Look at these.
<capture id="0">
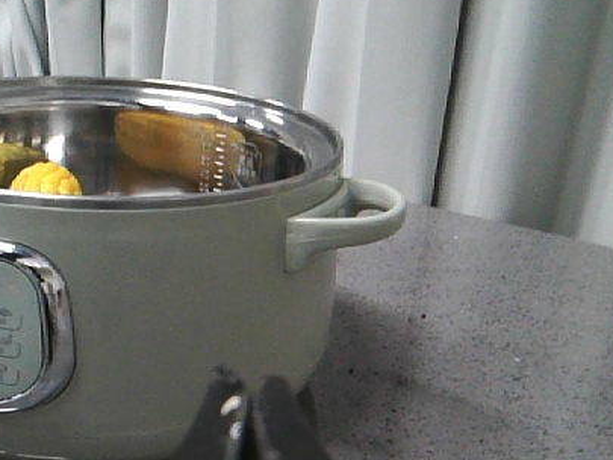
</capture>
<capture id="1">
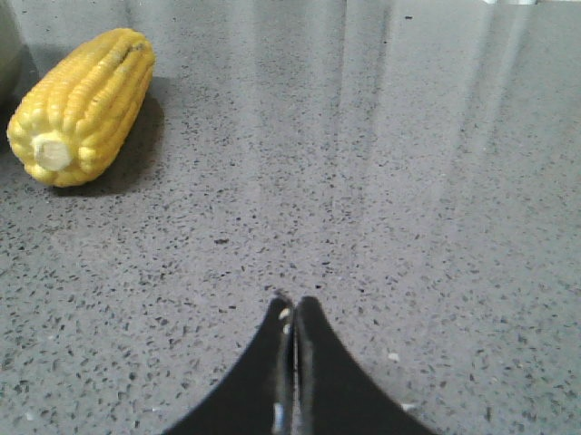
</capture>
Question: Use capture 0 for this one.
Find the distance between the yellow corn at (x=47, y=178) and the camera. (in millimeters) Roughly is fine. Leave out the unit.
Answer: 399

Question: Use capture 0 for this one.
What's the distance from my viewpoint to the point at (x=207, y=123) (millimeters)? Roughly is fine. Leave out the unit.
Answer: 460

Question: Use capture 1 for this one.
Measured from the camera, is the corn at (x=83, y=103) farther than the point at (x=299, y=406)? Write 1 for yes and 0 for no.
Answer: 1

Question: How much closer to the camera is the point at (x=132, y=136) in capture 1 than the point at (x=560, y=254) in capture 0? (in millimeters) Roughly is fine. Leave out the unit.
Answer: 359

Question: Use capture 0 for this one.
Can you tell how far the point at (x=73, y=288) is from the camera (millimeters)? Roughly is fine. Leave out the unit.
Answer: 269

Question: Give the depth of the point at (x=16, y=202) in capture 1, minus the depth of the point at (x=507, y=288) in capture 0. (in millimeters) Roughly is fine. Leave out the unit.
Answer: -342

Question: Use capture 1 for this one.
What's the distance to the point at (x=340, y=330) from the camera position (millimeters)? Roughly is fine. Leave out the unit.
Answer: 162

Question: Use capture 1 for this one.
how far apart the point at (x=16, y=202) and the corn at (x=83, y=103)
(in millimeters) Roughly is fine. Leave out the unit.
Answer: 60

